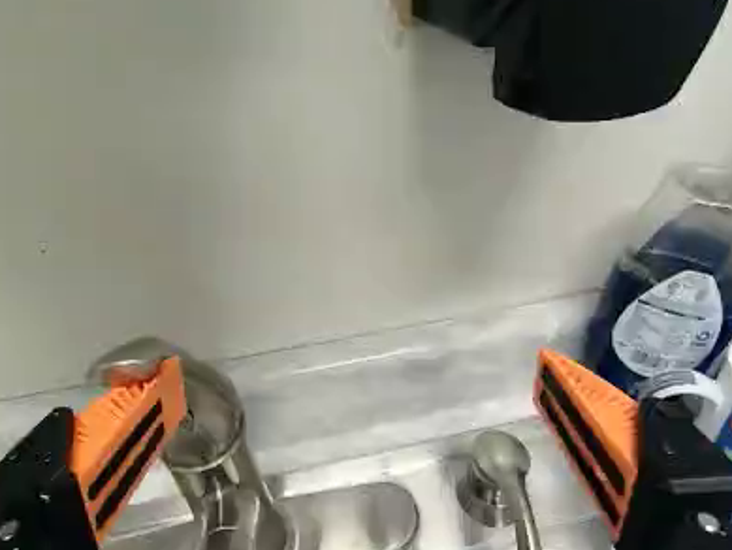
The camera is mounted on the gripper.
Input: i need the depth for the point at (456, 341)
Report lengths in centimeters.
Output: Approx. 38.7 centimeters.
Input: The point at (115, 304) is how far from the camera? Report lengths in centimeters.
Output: Approx. 30.6 centimeters.
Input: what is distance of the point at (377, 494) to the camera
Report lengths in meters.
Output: Approx. 0.372 meters.
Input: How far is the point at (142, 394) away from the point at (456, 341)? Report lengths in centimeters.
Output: Approx. 28.3 centimeters.
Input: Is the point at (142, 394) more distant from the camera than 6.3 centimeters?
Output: Yes.
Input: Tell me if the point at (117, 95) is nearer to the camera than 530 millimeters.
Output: Yes.
